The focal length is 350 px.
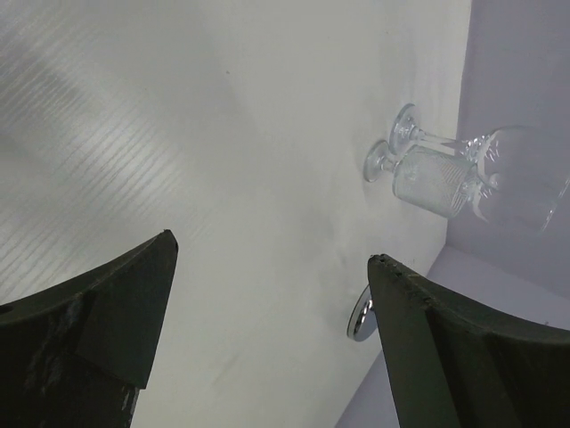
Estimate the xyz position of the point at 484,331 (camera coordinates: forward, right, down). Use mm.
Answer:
(70, 40, 23)

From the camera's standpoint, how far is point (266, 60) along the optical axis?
9.73 inches

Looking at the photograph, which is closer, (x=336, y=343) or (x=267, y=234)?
(x=267, y=234)

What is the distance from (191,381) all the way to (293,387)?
257 mm

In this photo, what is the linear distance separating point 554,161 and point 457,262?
740mm

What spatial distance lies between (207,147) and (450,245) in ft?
3.262

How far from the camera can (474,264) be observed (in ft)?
3.338

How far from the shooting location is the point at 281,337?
441 millimetres

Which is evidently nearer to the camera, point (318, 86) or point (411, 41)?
point (318, 86)

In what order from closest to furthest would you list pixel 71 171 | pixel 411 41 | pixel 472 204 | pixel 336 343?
1. pixel 71 171
2. pixel 411 41
3. pixel 472 204
4. pixel 336 343

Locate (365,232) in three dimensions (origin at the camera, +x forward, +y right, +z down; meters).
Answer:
(0.519, 0.116, 0.021)

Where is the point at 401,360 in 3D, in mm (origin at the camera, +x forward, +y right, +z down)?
(110, 36, 45)

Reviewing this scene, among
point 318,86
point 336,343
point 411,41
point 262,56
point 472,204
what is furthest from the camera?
point 336,343

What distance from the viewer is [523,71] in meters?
0.527

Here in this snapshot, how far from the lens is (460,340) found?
74mm

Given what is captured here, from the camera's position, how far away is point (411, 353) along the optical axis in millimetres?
101

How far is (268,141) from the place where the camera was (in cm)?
28.1

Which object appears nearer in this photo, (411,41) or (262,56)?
(262,56)

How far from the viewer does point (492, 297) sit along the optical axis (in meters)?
0.956

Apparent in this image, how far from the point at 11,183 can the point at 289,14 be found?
0.202 m

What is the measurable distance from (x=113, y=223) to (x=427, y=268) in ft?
3.073

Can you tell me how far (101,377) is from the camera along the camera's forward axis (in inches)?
3.53

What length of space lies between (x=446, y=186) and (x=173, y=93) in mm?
290
